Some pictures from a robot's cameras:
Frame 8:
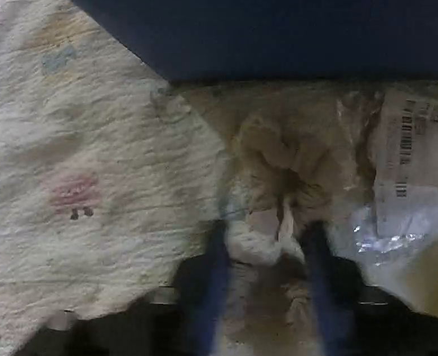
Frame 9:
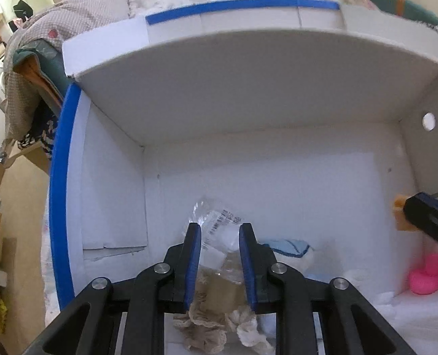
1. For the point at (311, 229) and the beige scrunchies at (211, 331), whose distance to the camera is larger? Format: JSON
{"result": "point at (311, 229)"}
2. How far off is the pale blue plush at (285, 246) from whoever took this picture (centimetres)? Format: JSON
{"result_cm": 13.8}
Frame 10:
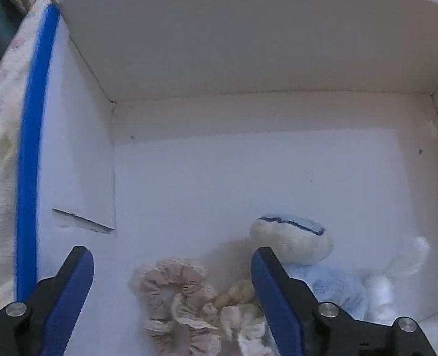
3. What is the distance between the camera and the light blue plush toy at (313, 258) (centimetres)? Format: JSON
{"result_cm": 16.6}
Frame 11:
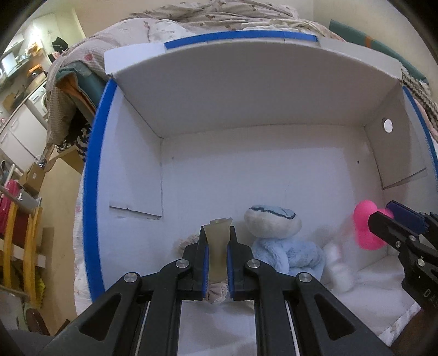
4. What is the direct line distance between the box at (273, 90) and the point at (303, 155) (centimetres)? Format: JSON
{"result_cm": 9.0}
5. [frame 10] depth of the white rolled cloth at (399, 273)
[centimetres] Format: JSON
{"result_cm": 20.4}
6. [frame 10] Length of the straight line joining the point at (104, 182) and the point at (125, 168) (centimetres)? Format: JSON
{"result_cm": 2.9}
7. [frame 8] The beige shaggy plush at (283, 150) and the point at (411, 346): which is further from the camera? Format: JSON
{"result": "beige shaggy plush at (283, 150)"}
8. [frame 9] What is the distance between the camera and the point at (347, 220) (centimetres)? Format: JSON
{"result_cm": 17.5}
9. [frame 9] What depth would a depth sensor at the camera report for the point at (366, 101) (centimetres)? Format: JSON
{"result_cm": 15.7}
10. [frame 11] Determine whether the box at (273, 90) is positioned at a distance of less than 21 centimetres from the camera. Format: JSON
{"result": true}
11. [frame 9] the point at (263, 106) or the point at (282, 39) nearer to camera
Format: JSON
{"result": "point at (282, 39)"}
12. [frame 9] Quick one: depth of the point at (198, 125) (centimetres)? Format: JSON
{"result_cm": 18.9}
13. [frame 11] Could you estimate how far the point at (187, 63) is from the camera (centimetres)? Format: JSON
{"result_cm": 10.8}
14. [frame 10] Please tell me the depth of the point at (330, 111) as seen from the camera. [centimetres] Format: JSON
{"result_cm": 24.0}
